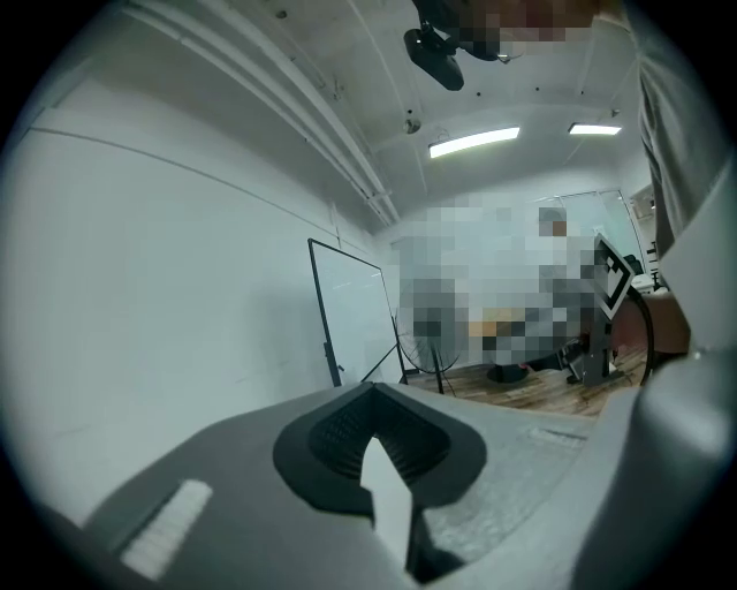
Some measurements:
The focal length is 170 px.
Question: I need the actual distance from pixel (278, 273) to pixel (328, 167), not the on-screen one.
Answer: about 201 cm

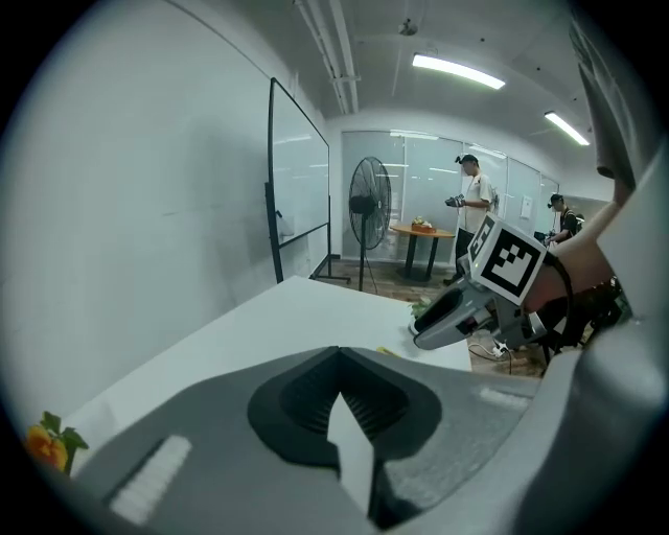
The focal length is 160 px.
Question: I need the actual distance from pixel (254, 356) to pixel (322, 341), not the on-screen one.
Answer: about 14 cm

